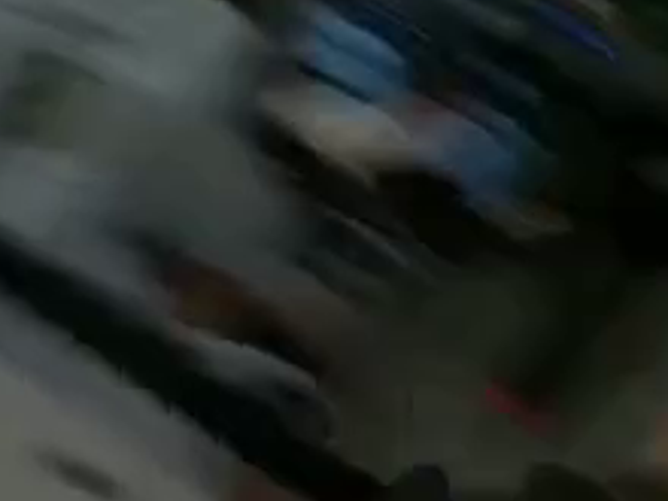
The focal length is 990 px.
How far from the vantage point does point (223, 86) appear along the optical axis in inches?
162.38

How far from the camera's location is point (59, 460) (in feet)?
16.376

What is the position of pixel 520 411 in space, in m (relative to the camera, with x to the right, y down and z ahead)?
(0.245, 0.210, 1.255)

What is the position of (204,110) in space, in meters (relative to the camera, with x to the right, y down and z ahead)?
(-0.514, -0.562, 4.123)

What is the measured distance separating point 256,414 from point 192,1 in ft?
11.639

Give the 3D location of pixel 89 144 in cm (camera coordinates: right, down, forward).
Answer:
(-98.2, -42.4, 413.1)

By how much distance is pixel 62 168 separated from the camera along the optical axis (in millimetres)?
4122

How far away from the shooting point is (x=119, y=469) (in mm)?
5034

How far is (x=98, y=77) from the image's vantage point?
412.2 cm

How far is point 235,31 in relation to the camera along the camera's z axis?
411.6cm

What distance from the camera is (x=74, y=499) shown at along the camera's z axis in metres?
4.937

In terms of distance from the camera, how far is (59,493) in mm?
4936

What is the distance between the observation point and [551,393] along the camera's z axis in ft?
4.071
